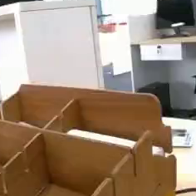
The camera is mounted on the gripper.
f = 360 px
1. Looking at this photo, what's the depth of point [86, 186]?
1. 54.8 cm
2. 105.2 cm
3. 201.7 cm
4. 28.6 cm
4
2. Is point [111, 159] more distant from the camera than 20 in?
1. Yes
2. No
2
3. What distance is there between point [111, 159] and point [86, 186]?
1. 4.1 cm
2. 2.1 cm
1
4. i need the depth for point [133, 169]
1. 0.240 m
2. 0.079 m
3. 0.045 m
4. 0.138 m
1
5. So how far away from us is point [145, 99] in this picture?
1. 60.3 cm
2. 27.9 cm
2
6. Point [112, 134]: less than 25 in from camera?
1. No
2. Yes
2
